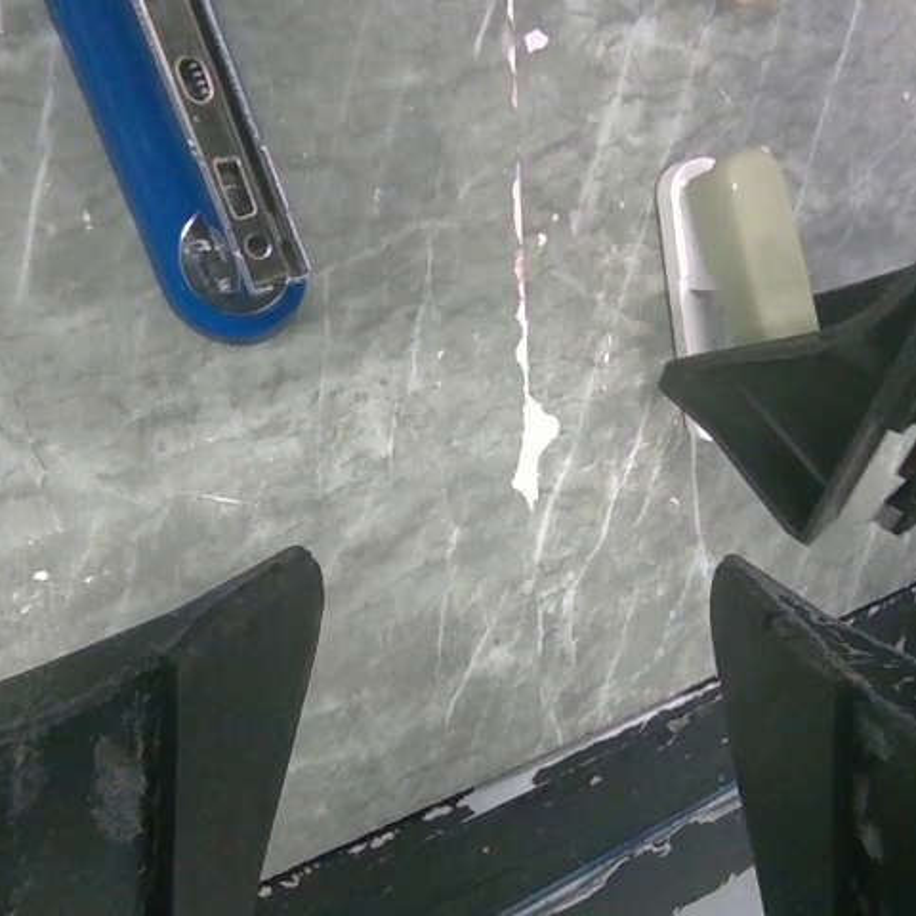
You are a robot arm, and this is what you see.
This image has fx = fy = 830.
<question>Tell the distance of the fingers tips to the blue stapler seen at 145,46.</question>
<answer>The gap is 5.5 in.</answer>
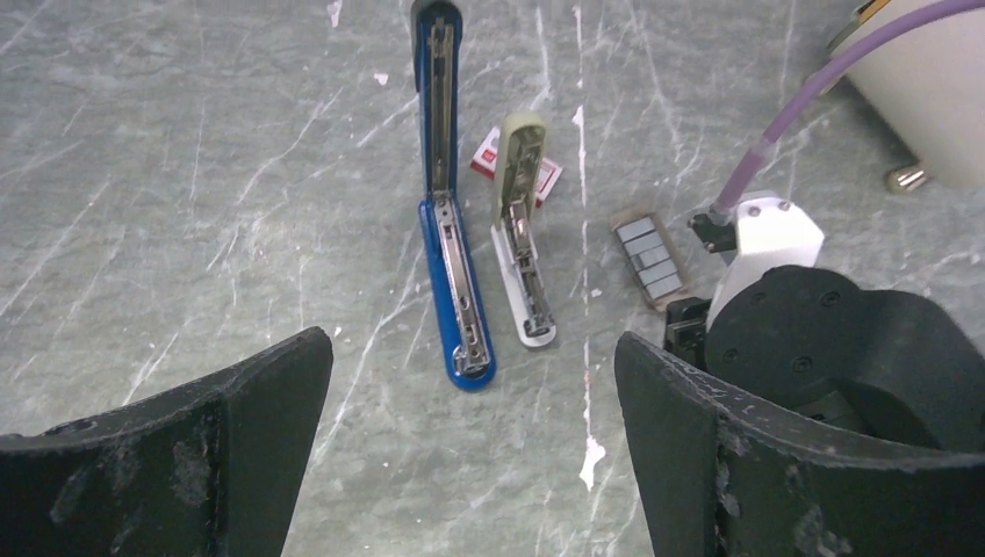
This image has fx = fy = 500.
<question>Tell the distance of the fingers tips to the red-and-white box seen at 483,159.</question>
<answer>The gap is 11.3 in.</answer>
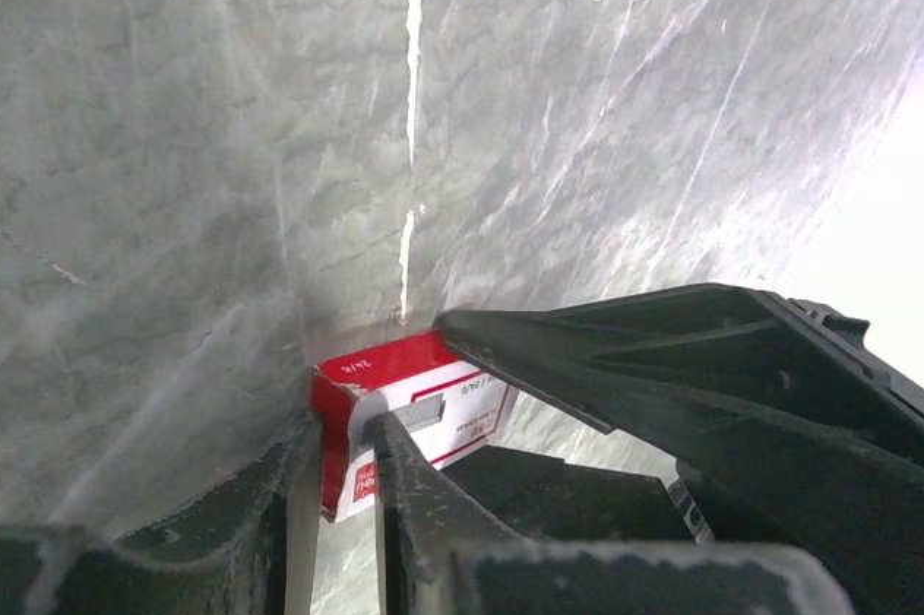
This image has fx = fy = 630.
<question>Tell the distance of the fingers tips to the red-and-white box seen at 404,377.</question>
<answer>The gap is 0.6 in.</answer>
